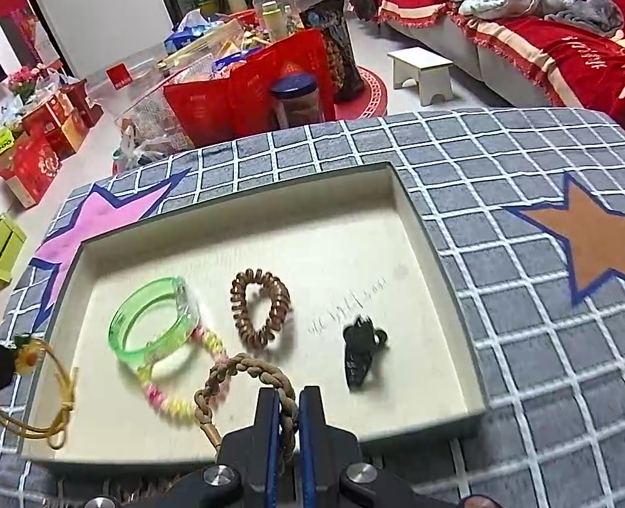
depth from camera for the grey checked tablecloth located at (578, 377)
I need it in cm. 18.7 centimeters.
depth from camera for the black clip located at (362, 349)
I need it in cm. 21.0 centimeters.
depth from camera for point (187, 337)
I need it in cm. 25.0 centimeters.
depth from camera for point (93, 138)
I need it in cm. 224.4 centimeters.
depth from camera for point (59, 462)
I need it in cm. 17.1 centimeters.
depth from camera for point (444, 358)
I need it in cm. 21.5 centimeters.
